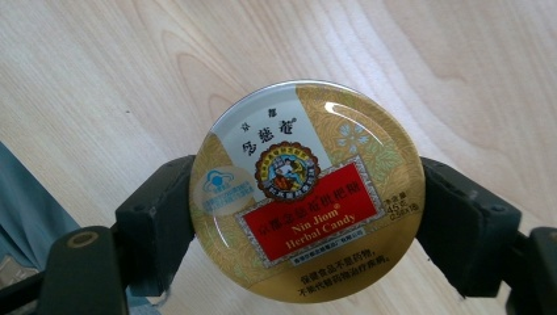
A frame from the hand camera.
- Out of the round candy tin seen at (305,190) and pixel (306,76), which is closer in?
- The round candy tin seen at (305,190)
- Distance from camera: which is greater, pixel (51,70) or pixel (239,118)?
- Pixel (51,70)
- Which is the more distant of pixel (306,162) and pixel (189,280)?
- Pixel (189,280)
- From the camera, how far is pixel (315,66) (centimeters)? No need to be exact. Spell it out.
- Seventeen centimetres
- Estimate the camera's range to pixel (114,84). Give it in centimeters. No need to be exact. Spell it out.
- Seventeen centimetres
